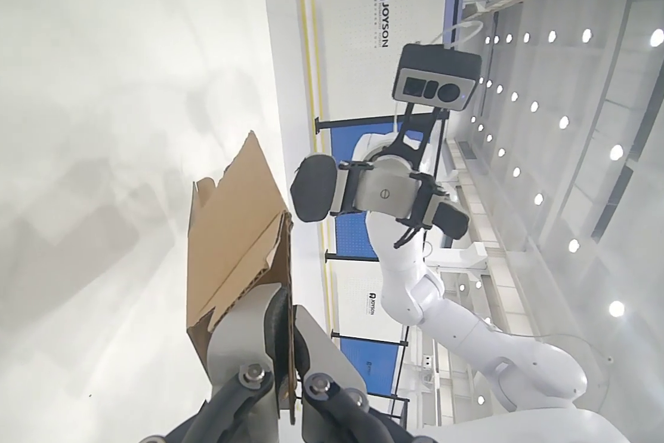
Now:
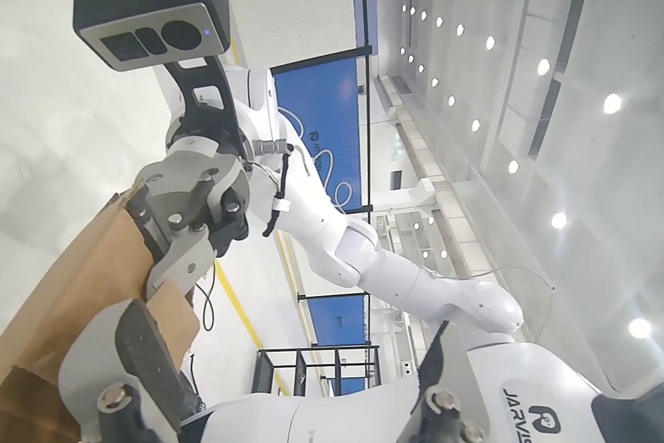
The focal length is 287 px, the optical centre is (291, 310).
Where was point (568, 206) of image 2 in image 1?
[628, 296]
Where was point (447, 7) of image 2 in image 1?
[523, 84]
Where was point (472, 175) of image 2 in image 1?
[528, 247]
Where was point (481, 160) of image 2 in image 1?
[540, 233]
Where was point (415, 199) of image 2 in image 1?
[465, 261]
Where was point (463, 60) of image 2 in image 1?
[534, 135]
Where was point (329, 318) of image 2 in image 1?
[358, 362]
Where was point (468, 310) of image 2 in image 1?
[531, 370]
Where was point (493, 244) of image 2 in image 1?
[542, 320]
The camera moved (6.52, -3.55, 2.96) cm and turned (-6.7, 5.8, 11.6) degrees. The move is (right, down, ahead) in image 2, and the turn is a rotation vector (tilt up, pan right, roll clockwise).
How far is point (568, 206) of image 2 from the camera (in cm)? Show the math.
Same point in image 1: (628, 296)
Lens distortion: too large to triangulate
Depth ≈ 341.0 cm
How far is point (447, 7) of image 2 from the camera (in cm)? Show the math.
Same point in image 1: (523, 84)
Lens distortion: too large to triangulate
Depth ≈ 464.5 cm
